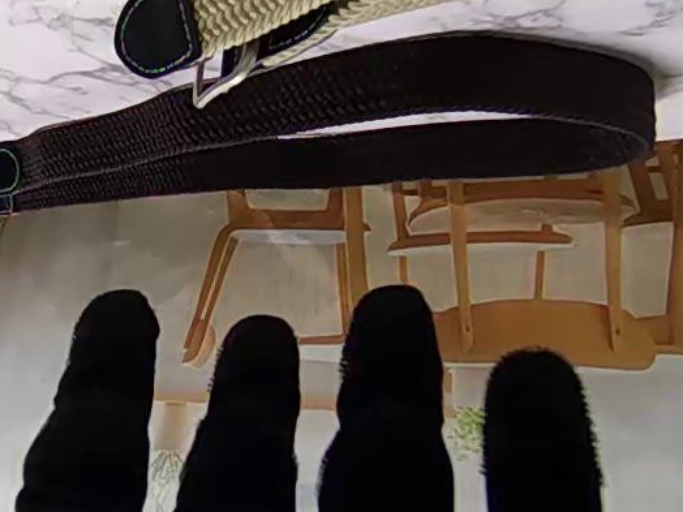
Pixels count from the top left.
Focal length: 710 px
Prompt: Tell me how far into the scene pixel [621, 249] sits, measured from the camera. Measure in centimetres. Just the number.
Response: 67.0

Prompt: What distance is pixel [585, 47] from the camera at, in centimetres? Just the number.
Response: 32.7

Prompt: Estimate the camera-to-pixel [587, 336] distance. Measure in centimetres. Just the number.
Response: 65.5

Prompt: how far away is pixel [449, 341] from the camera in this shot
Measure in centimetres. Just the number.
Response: 67.3

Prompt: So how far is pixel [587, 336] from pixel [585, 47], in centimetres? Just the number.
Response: 37.7

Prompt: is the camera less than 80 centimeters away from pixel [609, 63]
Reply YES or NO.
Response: YES

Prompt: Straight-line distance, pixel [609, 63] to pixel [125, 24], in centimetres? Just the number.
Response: 20.7

